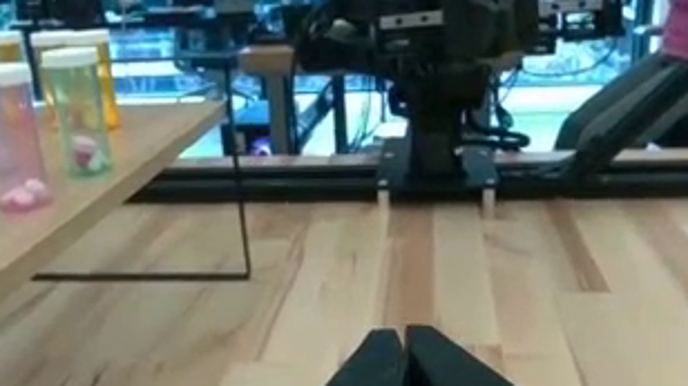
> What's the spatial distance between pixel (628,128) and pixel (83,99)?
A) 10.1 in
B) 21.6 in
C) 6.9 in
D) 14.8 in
B
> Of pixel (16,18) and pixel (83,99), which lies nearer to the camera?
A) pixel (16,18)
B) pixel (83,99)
B
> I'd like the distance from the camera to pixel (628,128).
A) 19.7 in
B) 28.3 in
B
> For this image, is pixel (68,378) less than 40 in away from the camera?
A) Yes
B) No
A
